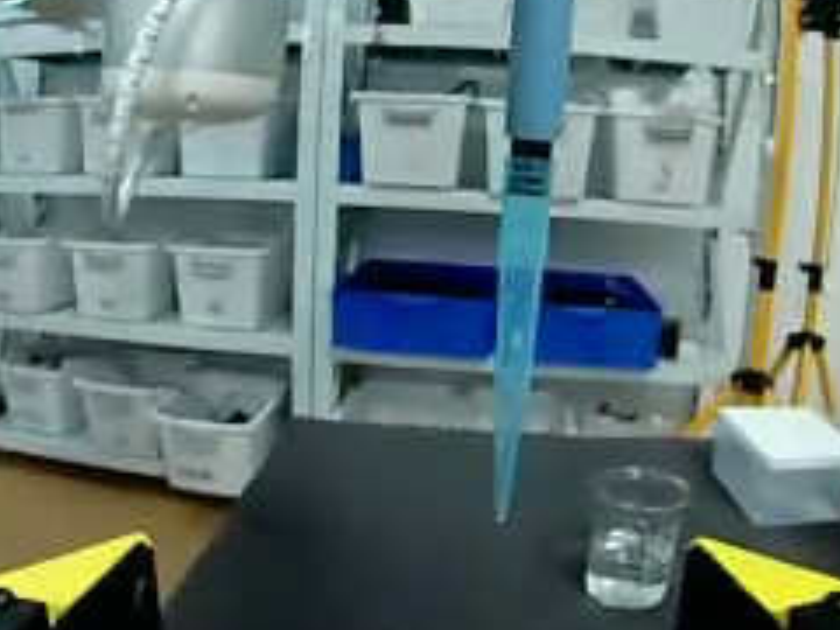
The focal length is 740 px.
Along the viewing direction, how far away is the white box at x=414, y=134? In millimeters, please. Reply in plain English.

The white box at x=414, y=134 appears at a camera distance of 1800 millimeters.

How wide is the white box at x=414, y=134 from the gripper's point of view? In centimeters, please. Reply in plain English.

Measured across, the white box at x=414, y=134 comes to 24.4 centimeters.

